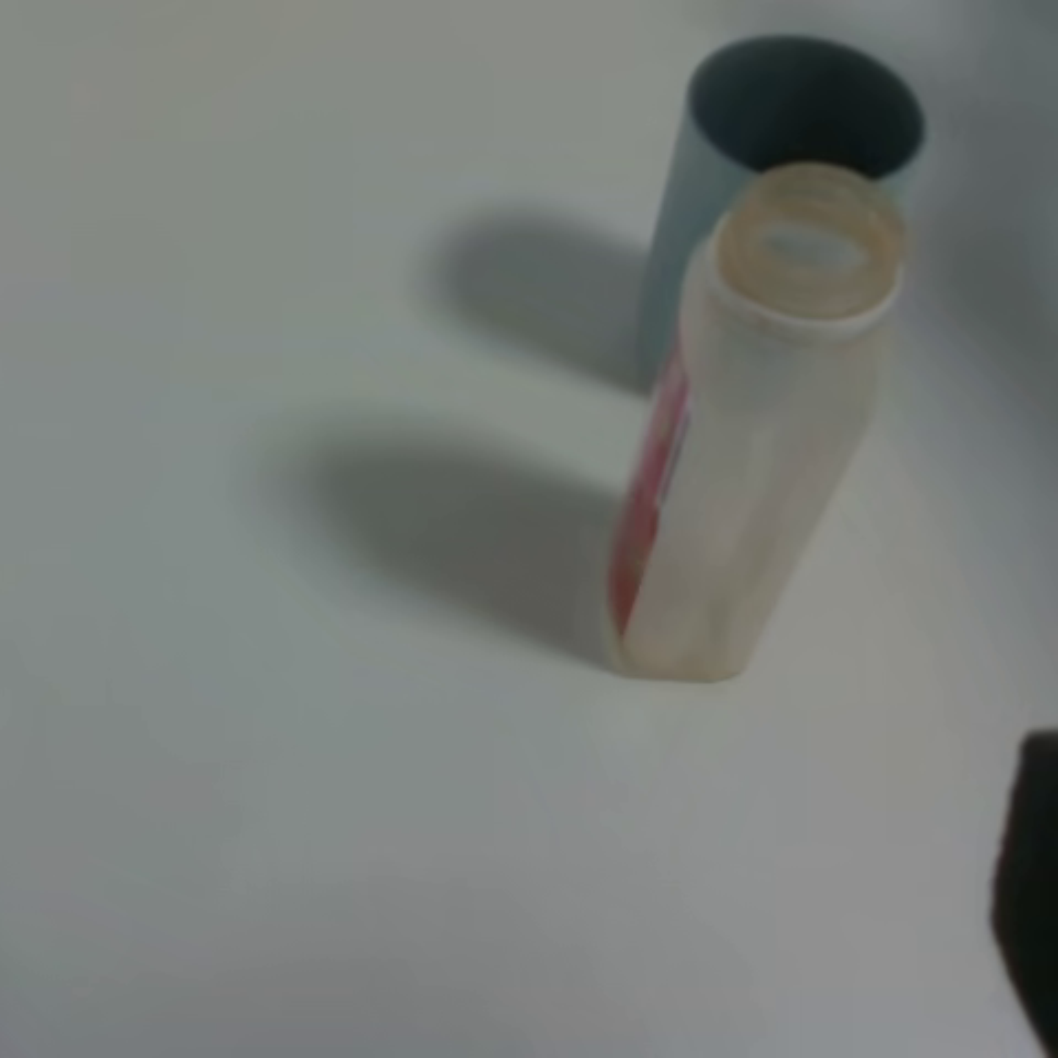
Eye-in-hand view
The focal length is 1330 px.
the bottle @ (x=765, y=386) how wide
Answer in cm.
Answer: 4.9 cm
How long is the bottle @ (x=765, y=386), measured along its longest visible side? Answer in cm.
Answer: 14.6 cm
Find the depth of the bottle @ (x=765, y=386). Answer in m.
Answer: 0.309 m
